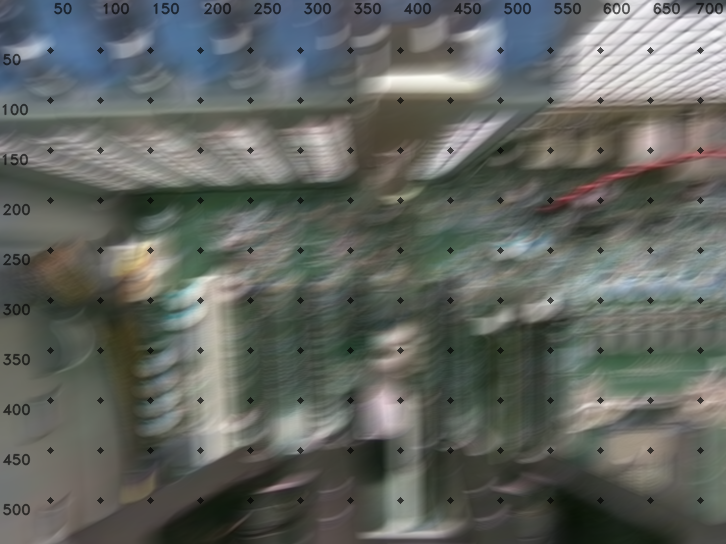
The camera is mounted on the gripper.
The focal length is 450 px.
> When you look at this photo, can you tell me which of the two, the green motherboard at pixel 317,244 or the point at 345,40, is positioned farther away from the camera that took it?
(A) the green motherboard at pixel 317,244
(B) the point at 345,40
A
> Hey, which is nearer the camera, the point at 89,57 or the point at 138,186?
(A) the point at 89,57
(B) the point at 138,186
A
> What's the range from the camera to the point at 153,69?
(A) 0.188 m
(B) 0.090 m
B
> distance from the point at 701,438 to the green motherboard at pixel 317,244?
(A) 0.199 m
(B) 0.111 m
A
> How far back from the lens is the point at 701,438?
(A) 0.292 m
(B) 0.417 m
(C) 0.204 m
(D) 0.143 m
C
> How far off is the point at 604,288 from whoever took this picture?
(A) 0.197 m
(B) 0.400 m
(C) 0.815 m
A
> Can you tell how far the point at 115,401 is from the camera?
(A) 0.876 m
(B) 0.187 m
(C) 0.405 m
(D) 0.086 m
B
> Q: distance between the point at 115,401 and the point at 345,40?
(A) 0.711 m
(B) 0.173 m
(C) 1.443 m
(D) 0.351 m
B
